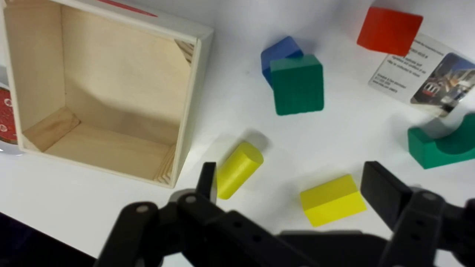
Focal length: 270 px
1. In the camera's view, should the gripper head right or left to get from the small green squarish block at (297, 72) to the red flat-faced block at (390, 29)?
right
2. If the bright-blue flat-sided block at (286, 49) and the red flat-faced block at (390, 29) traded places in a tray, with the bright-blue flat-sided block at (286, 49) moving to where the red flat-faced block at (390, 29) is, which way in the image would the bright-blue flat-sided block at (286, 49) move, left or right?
right
